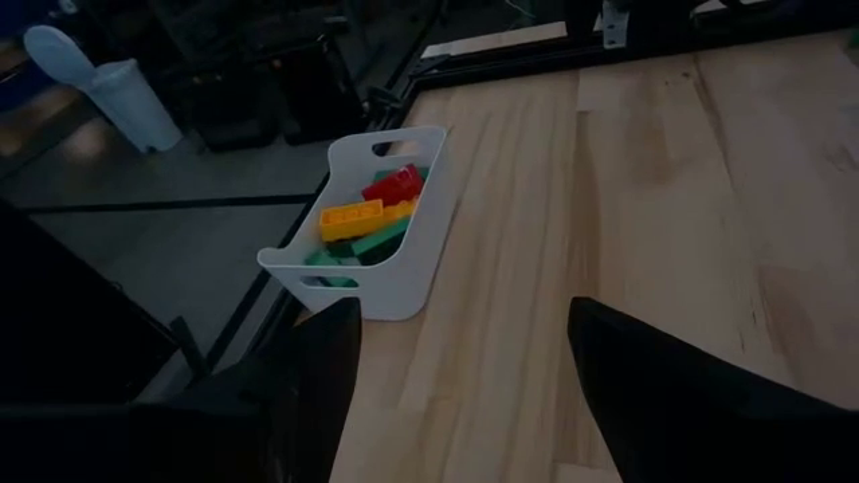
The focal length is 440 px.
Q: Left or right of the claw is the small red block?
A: left
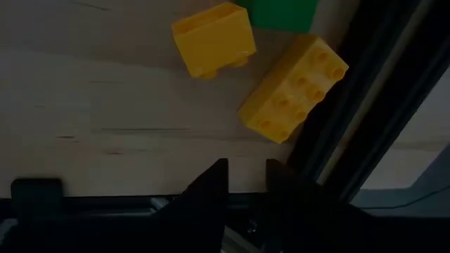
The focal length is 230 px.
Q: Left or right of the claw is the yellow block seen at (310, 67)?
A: right
